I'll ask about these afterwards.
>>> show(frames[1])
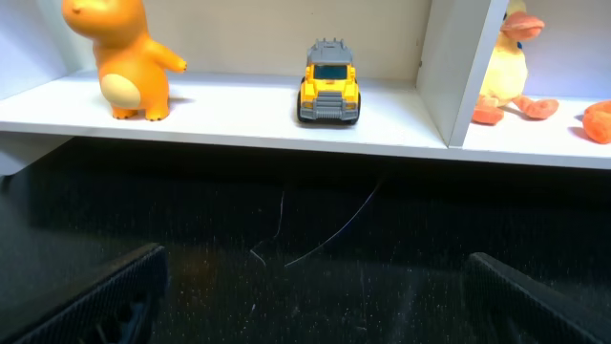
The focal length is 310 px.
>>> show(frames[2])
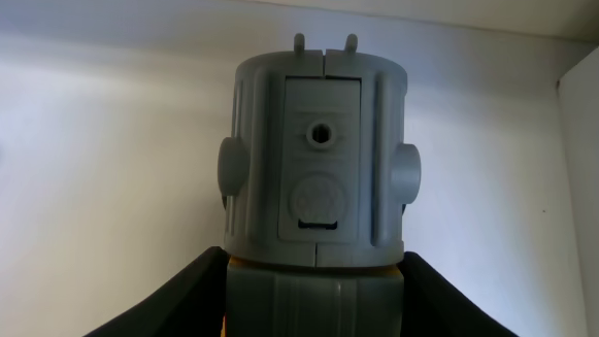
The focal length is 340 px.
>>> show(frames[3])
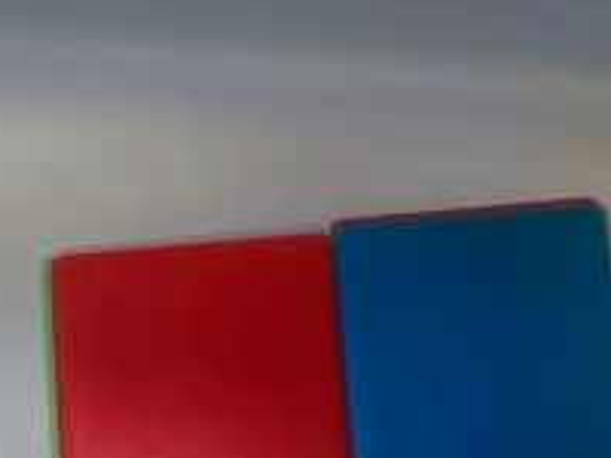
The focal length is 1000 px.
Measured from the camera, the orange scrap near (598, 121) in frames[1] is 28.1 centimetres away.
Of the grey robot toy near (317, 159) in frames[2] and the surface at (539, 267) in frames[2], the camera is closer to the grey robot toy near (317, 159) in frames[2].
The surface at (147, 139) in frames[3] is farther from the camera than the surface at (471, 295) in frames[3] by 10.7 centimetres.
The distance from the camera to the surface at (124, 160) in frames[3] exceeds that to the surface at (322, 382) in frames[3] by 10.5 centimetres.
